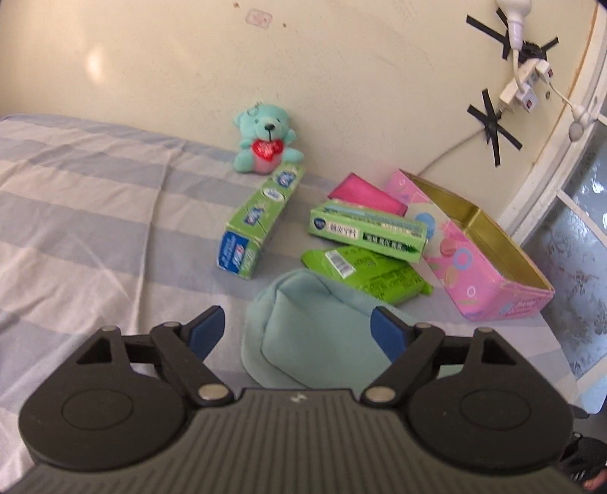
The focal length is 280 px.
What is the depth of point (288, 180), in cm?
31.1
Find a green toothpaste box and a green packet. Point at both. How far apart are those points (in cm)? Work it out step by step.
Green toothpaste box: pixel (247, 234), depth ≈ 20.2 cm
Green packet: pixel (389, 278), depth ≈ 25.7 cm
Offset across the image ≈ 12.9 cm
Depth offset = 25.7 - 20.2 = 5.5 cm
Total distance = √(offset across the image² + depth offset²) = √(12.9² + 5.5²) = 14.0 cm
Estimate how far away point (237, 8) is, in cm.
28.8
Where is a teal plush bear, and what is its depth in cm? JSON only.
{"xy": [266, 132], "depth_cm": 35.3}
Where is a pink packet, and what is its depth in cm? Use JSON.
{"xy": [357, 191], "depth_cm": 38.4}
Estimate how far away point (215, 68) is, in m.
0.34
